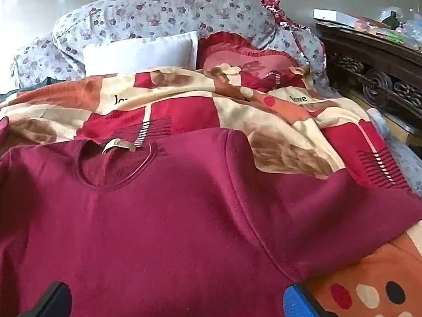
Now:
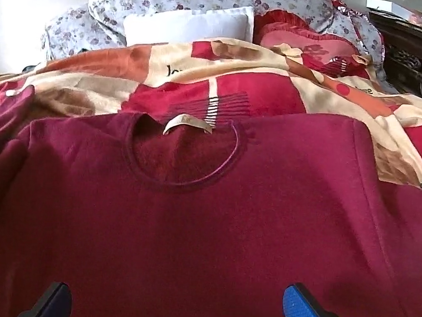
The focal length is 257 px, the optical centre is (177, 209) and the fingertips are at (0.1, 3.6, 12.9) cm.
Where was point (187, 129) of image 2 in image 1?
[117, 149]
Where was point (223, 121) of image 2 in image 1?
[148, 141]
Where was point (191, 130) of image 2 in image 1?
[119, 150]
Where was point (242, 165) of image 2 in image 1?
[149, 171]
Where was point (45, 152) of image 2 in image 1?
[21, 170]
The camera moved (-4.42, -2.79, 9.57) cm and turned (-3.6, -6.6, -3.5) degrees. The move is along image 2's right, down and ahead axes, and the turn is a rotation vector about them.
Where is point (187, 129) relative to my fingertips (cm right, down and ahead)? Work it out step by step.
Same point in image 1: (117, 149)
Lens distortion: too large to triangulate
Depth by eye: about 22.0 cm
Right of the camera: about 0.9 cm
Down from the camera: about -7.1 cm
Offset = (right, down, depth) - fingertips = (0.9, -7.1, 22.0) - (0.1, 3.6, 12.9) = (0.8, -10.7, 9.1) cm
Would the fingertips close on that exact spot? no
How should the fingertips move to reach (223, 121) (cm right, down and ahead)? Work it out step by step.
Same point in image 1: (148, 141)
Lens distortion: too large to triangulate
Depth by eye: about 26.7 cm
Right of the camera: about 5.0 cm
Down from the camera: about -9.7 cm
Offset = (right, down, depth) - fingertips = (5.0, -9.7, 26.7) - (0.1, 3.6, 12.9) = (4.9, -13.3, 13.8) cm
Would the fingertips close on that exact spot? no
